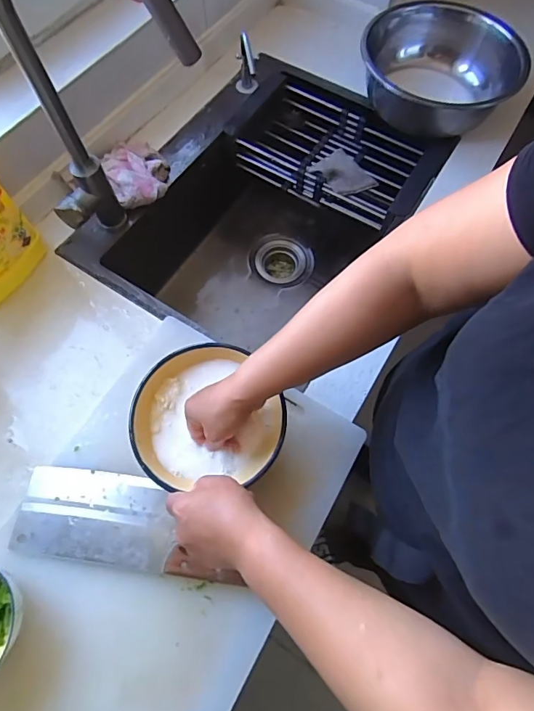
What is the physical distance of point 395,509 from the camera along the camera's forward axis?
16.70 inches

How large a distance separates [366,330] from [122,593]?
0.400 meters

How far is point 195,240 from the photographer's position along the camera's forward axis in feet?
3.186

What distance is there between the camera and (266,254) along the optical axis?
92.8 centimetres

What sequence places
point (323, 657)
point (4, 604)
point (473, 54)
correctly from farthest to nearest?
1. point (473, 54)
2. point (4, 604)
3. point (323, 657)

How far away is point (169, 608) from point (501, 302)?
1.538 feet

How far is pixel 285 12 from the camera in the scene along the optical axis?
2.824 ft

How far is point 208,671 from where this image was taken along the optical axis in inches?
19.20

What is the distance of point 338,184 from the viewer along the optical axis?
0.805 metres

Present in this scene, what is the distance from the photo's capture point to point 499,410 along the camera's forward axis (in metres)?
0.244

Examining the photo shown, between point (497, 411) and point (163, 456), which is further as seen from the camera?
point (163, 456)

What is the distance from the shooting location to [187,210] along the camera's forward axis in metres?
0.919

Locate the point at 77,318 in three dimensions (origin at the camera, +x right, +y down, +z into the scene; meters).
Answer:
(-0.281, -0.058, 0.644)

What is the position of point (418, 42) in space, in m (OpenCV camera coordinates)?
(0.279, -0.576, 0.736)

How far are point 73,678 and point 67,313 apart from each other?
0.439m

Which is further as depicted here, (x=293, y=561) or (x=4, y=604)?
(x=4, y=604)

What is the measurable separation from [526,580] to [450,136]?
0.745 m

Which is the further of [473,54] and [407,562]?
[473,54]

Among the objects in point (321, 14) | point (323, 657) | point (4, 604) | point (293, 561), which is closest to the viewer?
point (323, 657)

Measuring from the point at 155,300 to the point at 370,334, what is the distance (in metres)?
0.372

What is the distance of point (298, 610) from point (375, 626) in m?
0.059

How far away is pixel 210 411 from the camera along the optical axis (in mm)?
469

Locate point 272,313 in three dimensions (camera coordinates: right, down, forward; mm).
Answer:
(12, -88, 865)
